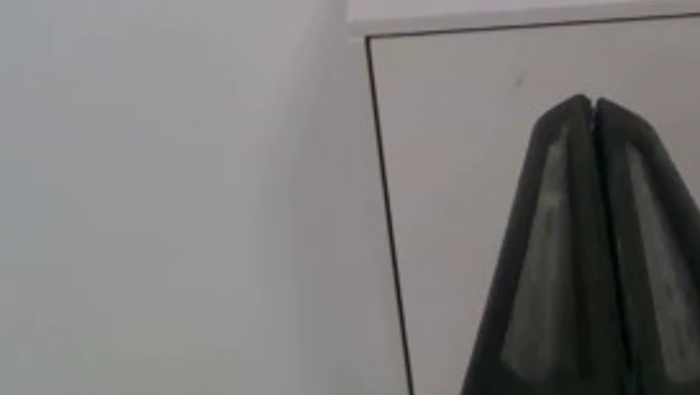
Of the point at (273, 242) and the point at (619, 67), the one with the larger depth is the point at (273, 242).
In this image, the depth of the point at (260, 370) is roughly ninety-nine centimetres.
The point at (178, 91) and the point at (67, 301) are twenty-eight centimetres apart.
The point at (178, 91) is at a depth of seventy-nine centimetres.
